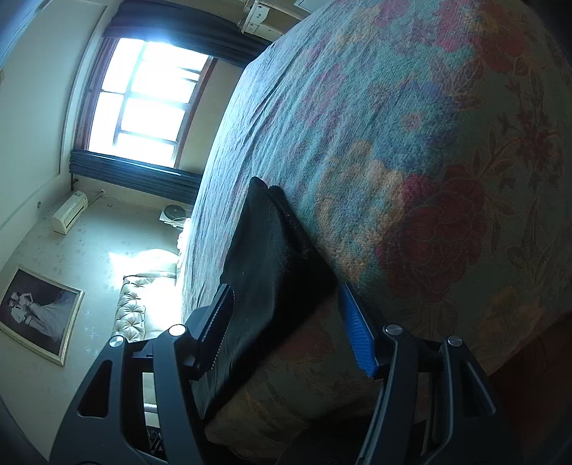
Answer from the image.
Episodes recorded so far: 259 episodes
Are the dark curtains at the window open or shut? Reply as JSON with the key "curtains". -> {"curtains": "open"}
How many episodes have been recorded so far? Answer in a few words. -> 259 episodes
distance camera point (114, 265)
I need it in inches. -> 73.8
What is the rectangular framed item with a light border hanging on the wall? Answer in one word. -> Picture
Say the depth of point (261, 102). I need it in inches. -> 15.8
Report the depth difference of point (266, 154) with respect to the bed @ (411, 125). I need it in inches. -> 7.8
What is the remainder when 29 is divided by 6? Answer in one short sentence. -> The remainder is 5.
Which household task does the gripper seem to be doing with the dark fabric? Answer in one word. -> Folding
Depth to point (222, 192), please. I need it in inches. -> 21.8
